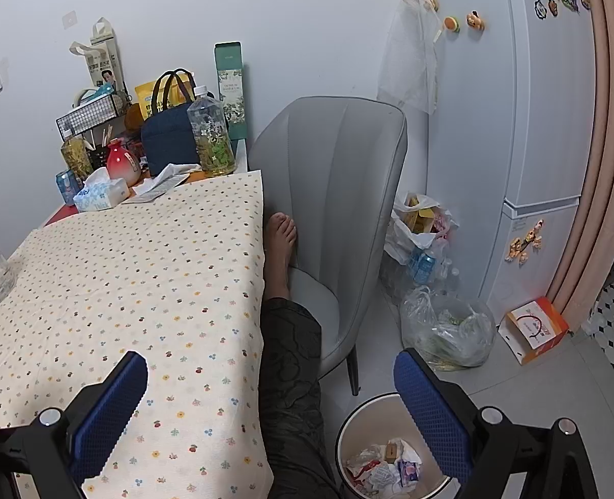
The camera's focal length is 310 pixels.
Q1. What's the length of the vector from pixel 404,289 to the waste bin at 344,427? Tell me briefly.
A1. Straight-line distance, pixel 404,289 to the waste bin at 344,427: 76.8 cm.

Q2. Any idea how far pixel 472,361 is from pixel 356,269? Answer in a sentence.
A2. The 3D distance between pixel 472,361 and pixel 356,269 comes to 67.6 cm.

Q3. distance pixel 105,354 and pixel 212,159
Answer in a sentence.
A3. The real-world distance between pixel 105,354 and pixel 212,159 is approximately 54.6 cm.

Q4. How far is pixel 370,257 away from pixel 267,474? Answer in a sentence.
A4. Going straight from pixel 370,257 to pixel 267,474 covers 40.5 cm.

